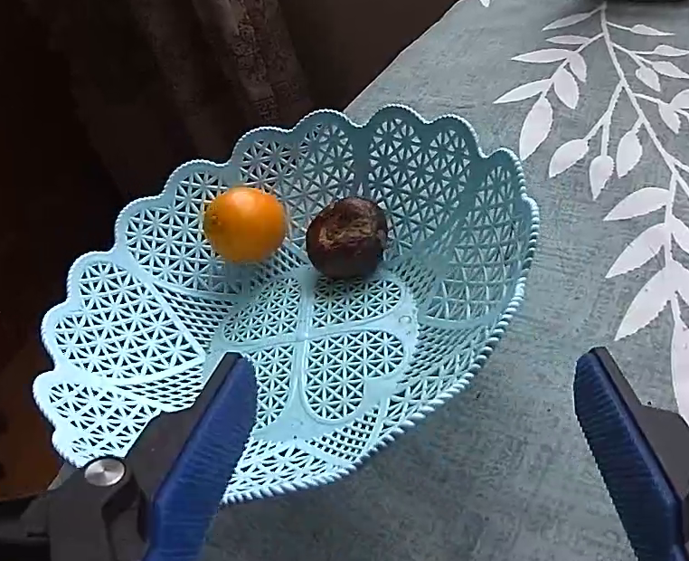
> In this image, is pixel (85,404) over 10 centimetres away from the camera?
Yes
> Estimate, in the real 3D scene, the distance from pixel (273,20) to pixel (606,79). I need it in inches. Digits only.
30.5
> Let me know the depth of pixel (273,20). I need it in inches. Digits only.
36.6
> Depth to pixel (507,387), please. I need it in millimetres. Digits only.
208
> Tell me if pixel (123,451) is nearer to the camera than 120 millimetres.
No
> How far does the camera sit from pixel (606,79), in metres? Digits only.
0.301
